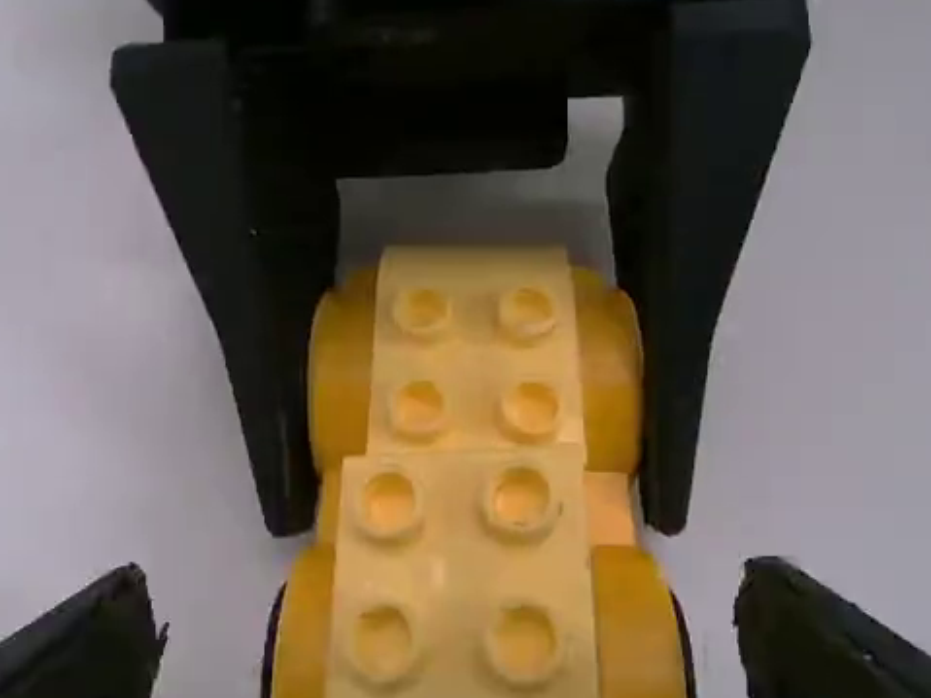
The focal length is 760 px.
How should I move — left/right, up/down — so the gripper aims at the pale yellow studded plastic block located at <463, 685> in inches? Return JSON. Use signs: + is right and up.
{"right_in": 0.1, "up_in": -0.2}
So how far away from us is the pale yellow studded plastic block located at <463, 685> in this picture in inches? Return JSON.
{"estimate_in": 3.6}
